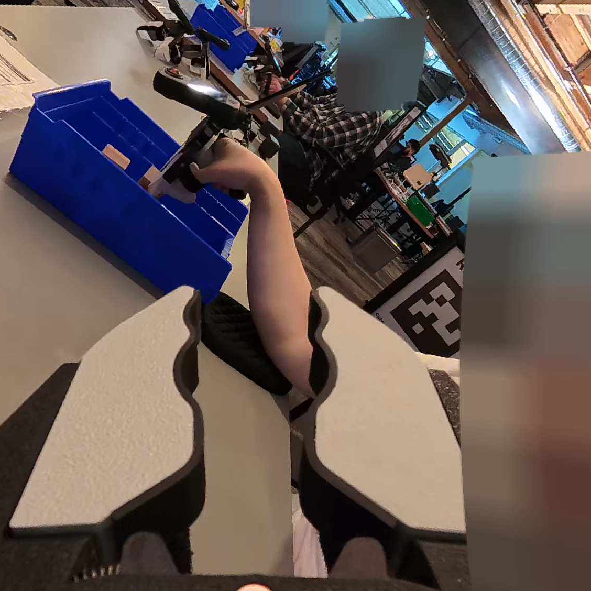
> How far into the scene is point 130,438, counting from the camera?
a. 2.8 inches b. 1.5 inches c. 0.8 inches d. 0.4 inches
a
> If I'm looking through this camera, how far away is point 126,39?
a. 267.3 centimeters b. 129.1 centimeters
b
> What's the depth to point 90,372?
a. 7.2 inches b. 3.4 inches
b
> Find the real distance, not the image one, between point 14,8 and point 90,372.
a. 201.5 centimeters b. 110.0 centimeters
b
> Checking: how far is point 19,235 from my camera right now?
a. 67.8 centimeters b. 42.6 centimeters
b
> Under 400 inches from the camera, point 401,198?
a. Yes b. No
a
